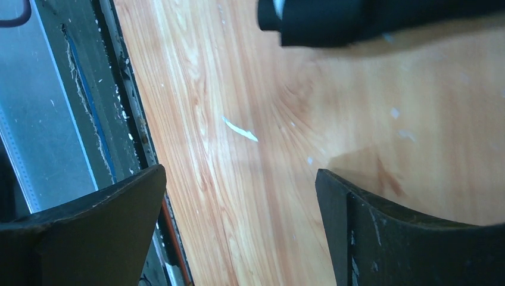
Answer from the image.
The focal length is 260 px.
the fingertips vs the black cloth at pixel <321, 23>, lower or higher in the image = lower
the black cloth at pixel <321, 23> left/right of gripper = right
